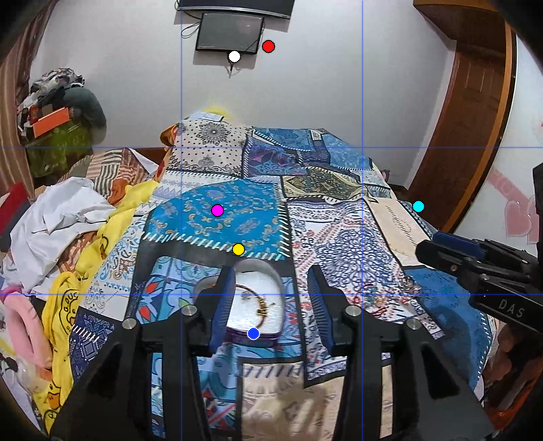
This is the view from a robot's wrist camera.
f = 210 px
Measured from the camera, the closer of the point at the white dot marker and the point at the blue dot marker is the point at the blue dot marker.
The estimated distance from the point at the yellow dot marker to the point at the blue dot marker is 14 cm.
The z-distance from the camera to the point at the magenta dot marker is 34 cm.
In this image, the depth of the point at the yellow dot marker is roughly 29 cm.
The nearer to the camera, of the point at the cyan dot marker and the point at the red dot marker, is the point at the red dot marker.
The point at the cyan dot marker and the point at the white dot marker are 216 cm apart.
